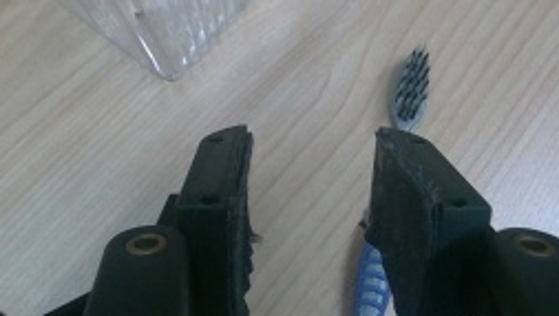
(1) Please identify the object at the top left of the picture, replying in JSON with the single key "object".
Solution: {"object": "clear plastic container"}
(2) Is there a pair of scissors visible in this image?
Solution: No, there is no pair of scissors visible in the image.
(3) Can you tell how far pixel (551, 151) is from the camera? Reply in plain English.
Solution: Looks like 19.1 cm.
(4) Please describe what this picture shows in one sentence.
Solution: The picture shows the two black jaws of a gripper above a light wood-grain surface, with a blue toothbrush partly hidden behind the right jaw and part of a clear plastic container at the top left.
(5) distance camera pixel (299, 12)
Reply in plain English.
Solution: Around 21.0 cm.
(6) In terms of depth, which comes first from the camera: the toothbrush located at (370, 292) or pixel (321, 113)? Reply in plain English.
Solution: Going with the toothbrush located at (370, 292).
